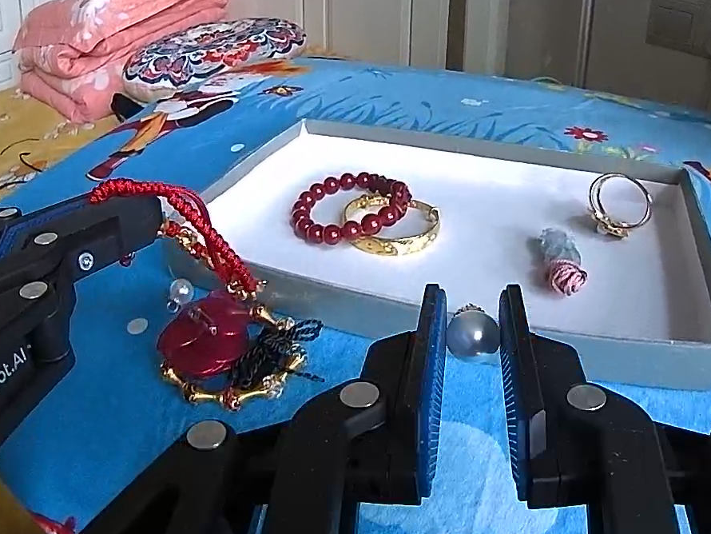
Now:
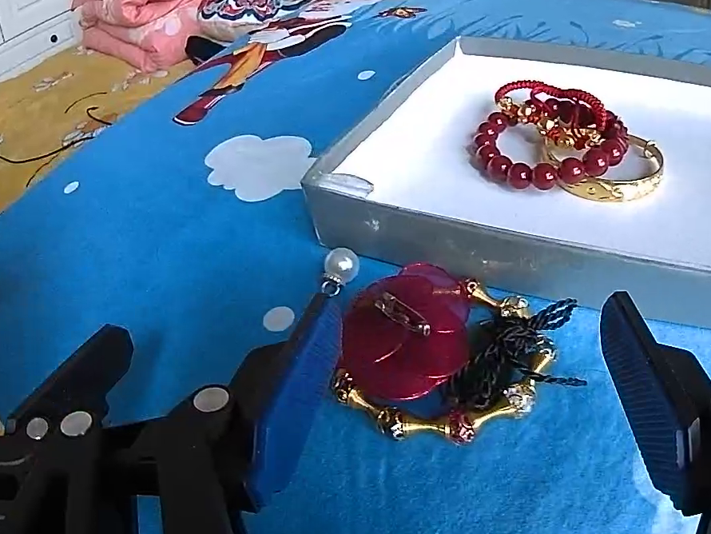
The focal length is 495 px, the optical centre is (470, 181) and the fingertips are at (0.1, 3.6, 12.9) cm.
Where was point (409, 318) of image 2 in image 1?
[207, 323]
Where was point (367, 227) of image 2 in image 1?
[201, 266]
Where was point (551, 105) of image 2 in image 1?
[362, 177]
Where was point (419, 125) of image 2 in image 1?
[260, 191]
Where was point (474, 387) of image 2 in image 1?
[244, 373]
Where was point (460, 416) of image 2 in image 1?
[231, 391]
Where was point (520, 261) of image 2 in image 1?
[296, 295]
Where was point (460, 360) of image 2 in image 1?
[239, 355]
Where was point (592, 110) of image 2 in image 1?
[387, 182]
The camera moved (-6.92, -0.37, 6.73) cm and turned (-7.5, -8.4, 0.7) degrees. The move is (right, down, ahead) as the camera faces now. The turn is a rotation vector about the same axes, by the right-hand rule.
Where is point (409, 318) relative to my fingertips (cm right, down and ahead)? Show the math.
In image 1: (207, 323)
Lens distortion: too large to triangulate
Estimated depth ≈ 14.6 cm
Right of the camera ≈ -1.9 cm
Down from the camera ≈ 4.2 cm
From the fingertips = (right, down, depth) − fingertips = (-1.9, 4.2, 14.6) − (0.1, 3.6, 12.9) = (-2.0, 0.6, 1.7) cm
Between the fingers? maybe
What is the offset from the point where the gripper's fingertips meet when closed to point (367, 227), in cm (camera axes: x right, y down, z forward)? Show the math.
In image 1: (201, 266)
Lens distortion: too large to triangulate
Estimated depth ≈ 18.4 cm
Right of the camera = (x − centre x) × depth / focal length = (367 − 470) × 18.4 / 495 = -3.8 cm
Down from the camera = (y − centre y) × depth / focal length = (227 − 181) × 18.4 / 495 = 1.7 cm
From the fingertips = (right, down, depth) − fingertips = (-3.8, 1.7, 18.4) − (0.1, 3.6, 12.9) = (-3.9, -1.9, 5.5) cm
Between the fingers? no
